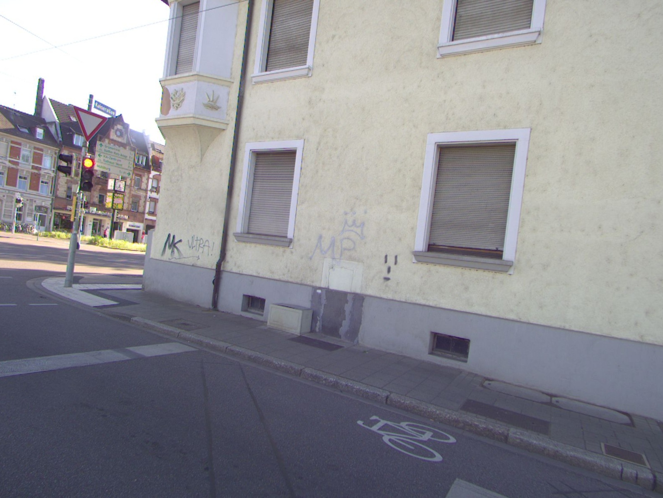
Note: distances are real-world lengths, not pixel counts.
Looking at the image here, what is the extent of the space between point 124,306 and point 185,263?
173 cm

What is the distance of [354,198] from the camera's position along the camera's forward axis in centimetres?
754

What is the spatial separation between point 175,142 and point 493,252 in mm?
7561

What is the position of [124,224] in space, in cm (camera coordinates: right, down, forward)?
(-3181, -357, 6193)

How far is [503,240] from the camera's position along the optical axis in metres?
6.45

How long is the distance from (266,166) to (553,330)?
611cm

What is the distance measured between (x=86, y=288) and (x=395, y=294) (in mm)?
7781

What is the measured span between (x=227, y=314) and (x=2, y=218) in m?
55.3

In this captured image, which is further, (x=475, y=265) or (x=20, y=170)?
(x=20, y=170)

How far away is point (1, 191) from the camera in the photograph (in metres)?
48.1

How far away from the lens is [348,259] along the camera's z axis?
7.51 meters

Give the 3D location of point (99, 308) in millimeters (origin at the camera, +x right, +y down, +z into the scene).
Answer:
(-4648, 1135, 8006)

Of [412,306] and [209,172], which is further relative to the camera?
[209,172]

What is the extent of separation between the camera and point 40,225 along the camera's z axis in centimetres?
5255

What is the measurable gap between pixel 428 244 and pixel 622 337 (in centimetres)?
289

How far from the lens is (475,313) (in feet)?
20.9

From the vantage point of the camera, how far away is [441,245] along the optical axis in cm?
686

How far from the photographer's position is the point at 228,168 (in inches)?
360

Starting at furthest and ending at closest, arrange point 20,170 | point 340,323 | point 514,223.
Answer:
point 20,170 → point 340,323 → point 514,223

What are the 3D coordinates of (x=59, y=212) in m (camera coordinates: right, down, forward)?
(-36.76, -4.77, 54.19)

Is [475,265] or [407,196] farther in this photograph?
[407,196]

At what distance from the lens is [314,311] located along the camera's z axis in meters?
7.67

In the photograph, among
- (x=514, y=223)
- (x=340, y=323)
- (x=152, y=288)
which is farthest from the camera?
(x=152, y=288)
